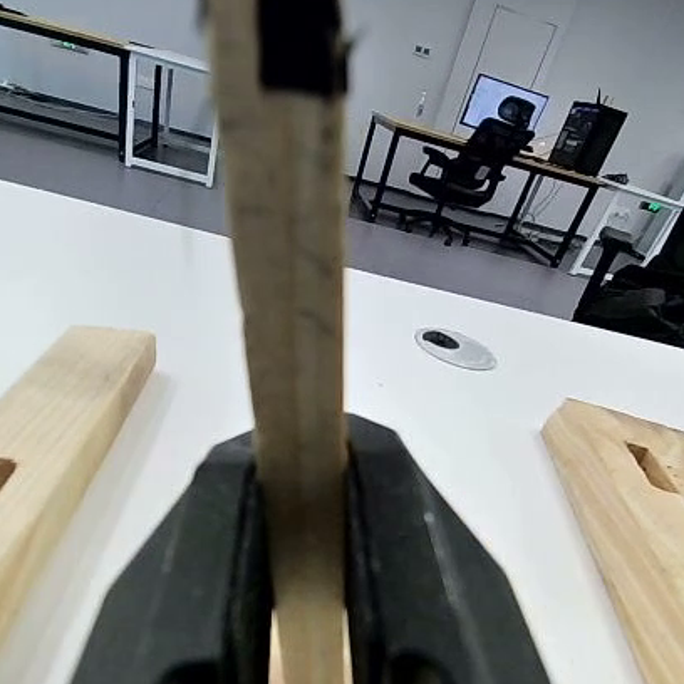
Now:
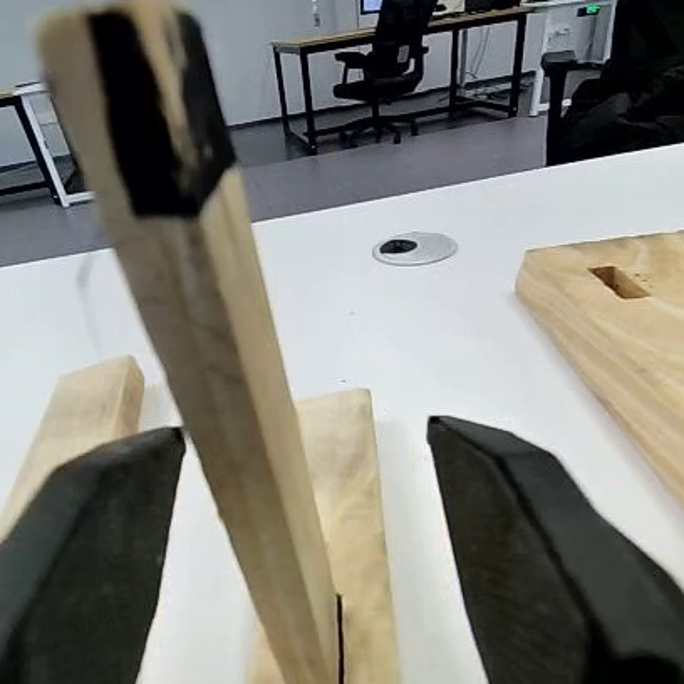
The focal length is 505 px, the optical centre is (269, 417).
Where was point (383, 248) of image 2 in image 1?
[426, 335]
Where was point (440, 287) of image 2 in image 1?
[469, 394]
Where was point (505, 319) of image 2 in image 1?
[523, 450]
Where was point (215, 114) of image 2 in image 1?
moved
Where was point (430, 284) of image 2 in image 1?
[461, 387]
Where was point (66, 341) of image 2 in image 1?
[93, 290]
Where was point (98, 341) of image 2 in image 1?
[125, 303]
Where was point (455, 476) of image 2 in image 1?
on the gripper
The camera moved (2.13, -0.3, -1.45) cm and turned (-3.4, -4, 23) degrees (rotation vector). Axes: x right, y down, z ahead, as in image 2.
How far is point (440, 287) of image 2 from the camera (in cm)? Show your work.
Match in image 1: (469, 394)
Lens distortion: small
With the camera's turn undone = (469, 394) rotated by (3.4, 4, -23) degrees = (480, 277)
Disparity in x = 480 - 440 = 40 px
Pixels from centre = 480 - 269 = 211 px
Depth = (focal length × move right - pixels from centre × move ahead) / disparity = (505 × 2.13 - 211 × (-1.45)) / 40 = (1075.65 - (-305.95)) / 40 = 1381.6 / 40 = 34.5 cm
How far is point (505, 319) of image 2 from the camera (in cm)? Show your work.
Match in image 1: (523, 450)
Lens distortion: small
With the camera's turn undone = (523, 450) rotated by (3.4, 4, -23) degrees = (555, 308)
Disparity in x = 555 - 505 = 50 px
Pixels from centre = 555 - 269 = 286 px
Depth = (focal length × move right - pixels from centre × move ahead) / disparity = (505 × 2.13 - 286 × (-1.45)) / 50 = (1075.65 - (-414.7)) / 50 = 1490.35 / 50 = 29.8 cm
